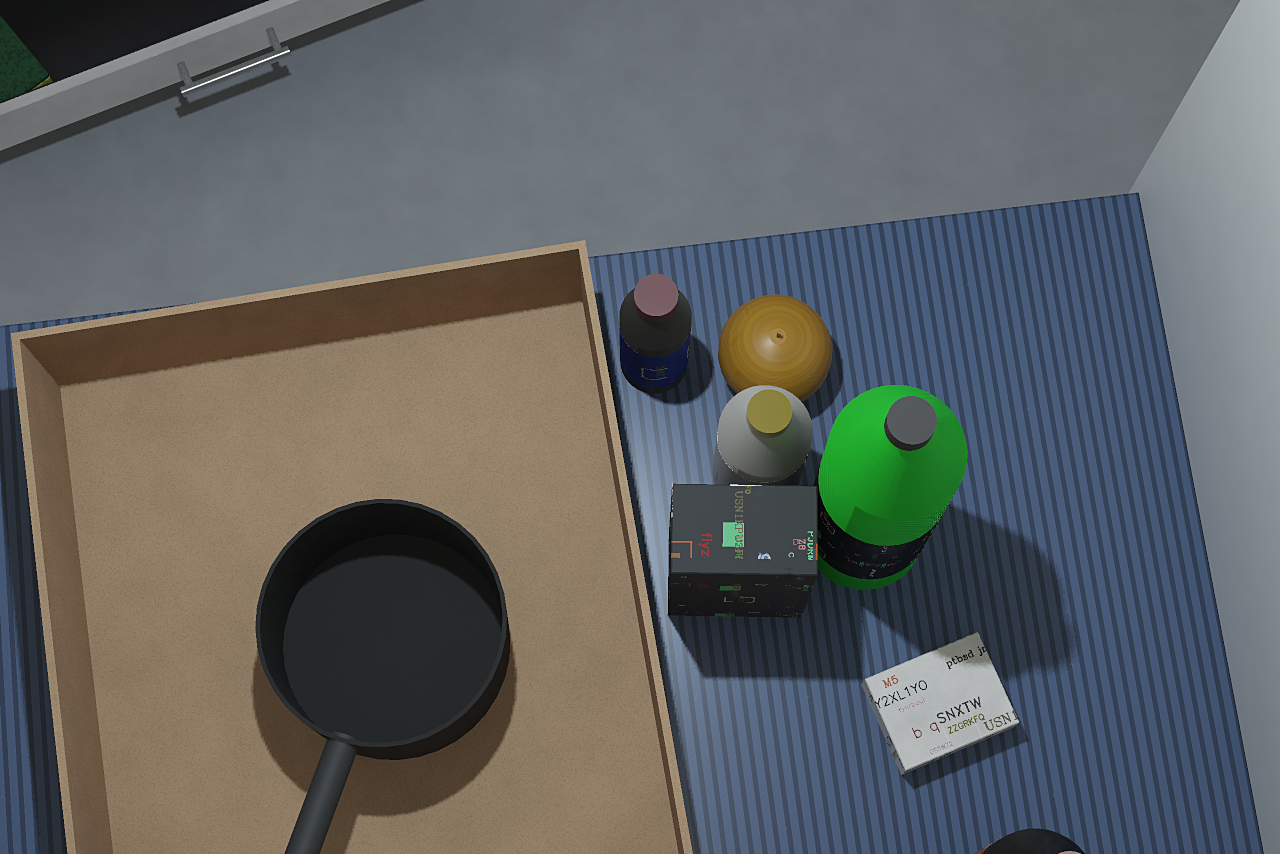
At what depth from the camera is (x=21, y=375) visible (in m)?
1.604

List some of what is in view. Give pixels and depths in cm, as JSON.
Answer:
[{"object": "box", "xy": [939, 703], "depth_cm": 164.0}]

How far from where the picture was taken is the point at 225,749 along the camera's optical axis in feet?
5.434

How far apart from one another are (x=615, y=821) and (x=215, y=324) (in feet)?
1.471

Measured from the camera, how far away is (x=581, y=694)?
5.468 feet

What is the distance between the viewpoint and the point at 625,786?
1.650m

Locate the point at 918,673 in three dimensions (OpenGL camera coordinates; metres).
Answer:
(0.195, -0.173, -1.646)

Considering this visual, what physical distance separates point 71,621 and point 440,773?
0.277m

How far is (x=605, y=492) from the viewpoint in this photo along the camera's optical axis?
1.704 m

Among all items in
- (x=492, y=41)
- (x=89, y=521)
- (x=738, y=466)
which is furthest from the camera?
(x=492, y=41)

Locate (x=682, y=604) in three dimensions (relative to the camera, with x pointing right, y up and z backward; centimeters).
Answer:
(3.0, -12.4, -164.1)

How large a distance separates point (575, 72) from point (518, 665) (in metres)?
1.027

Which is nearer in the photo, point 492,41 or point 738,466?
point 738,466

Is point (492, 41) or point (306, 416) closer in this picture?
point (306, 416)

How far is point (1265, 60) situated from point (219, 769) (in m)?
0.851

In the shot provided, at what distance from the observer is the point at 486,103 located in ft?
8.292

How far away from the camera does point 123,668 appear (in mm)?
1671

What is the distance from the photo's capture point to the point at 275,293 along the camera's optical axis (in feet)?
5.313
